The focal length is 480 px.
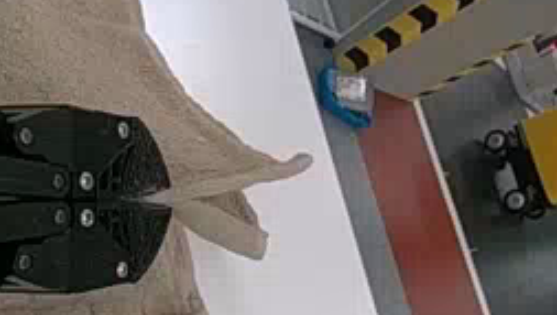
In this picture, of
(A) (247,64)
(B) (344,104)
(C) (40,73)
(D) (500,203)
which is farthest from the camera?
(D) (500,203)

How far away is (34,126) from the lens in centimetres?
16.1

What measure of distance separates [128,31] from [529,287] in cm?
393.8

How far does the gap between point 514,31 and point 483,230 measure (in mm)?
1432

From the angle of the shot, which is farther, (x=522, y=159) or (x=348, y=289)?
(x=522, y=159)

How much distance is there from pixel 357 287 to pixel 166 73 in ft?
0.886

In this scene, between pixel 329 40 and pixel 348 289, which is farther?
pixel 329 40

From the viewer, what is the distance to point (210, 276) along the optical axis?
345 mm

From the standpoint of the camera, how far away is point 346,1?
7.901ft

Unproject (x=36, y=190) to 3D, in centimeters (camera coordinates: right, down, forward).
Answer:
(-7.5, 1.1, 15.7)

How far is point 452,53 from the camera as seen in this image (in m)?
2.510

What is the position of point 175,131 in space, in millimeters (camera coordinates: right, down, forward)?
(-68, -17, 334)

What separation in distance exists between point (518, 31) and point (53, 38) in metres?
2.582

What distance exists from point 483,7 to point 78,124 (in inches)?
91.02

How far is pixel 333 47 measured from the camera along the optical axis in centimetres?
245.0

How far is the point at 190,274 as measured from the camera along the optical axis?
12.84 inches

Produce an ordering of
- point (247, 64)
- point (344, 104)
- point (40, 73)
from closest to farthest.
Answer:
point (40, 73), point (247, 64), point (344, 104)

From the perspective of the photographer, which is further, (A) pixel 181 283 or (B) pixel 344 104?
(B) pixel 344 104

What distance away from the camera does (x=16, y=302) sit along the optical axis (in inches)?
9.31

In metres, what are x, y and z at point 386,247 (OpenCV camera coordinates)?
(0.511, 0.427, 2.199)

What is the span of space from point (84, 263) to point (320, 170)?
341mm

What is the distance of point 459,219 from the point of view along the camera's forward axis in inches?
117.63

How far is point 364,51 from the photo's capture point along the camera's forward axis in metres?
2.361
